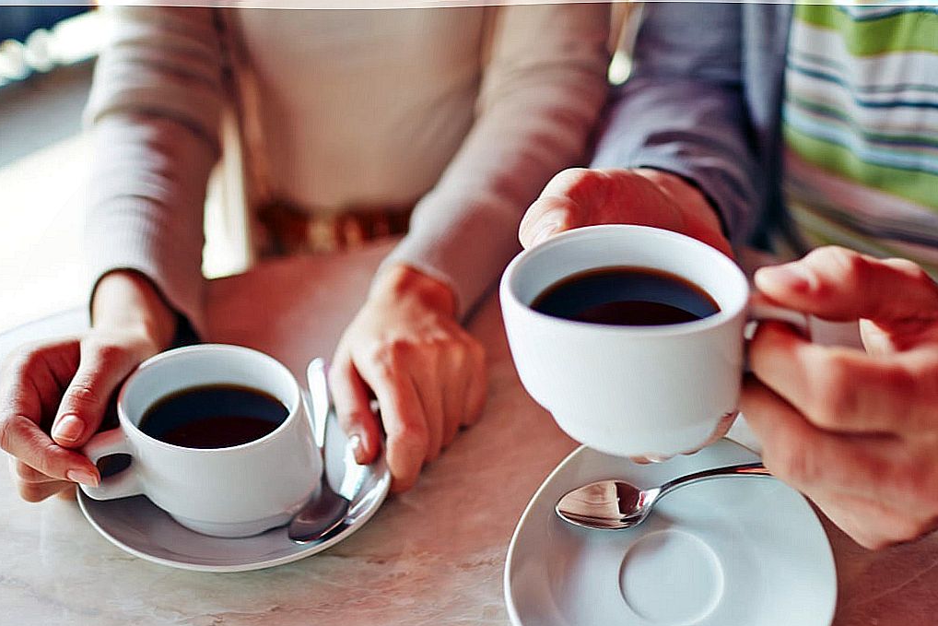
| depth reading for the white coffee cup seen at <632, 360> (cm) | 48 |
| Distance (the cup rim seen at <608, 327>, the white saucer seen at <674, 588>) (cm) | 15 |
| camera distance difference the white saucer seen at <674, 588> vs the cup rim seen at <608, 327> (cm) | 11 |
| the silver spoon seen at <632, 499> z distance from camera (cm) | 62 |
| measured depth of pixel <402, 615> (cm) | 59 |
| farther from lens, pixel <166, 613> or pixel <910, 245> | pixel <910, 245> |
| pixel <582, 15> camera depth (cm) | 85 |
